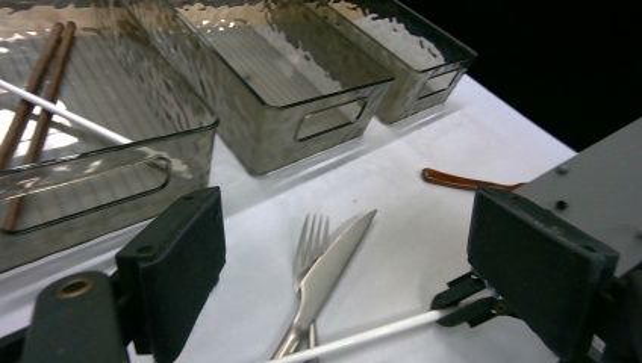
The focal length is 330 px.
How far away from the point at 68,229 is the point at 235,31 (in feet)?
1.107

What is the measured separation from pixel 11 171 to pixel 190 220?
125mm

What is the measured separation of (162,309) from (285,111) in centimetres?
18.9

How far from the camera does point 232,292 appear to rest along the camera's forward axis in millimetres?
217

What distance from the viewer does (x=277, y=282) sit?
231 millimetres

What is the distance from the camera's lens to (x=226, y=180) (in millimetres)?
275

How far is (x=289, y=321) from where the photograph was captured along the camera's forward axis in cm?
21.6

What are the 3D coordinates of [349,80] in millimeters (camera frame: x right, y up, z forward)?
(31, 111, 360)

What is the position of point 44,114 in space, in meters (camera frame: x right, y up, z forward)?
(-0.213, 0.052, 0.251)

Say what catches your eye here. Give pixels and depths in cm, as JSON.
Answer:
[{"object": "fork", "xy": [311, 250], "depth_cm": 25.1}]

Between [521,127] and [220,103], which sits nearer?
[220,103]

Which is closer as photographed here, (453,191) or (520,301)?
(520,301)

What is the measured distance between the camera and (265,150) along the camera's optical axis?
26.2 cm

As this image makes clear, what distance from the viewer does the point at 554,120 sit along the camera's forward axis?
2.978 ft

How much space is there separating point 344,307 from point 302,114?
0.484ft

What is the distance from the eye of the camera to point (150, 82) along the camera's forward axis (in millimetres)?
275

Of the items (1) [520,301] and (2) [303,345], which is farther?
(2) [303,345]

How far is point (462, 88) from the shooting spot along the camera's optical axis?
0.534m
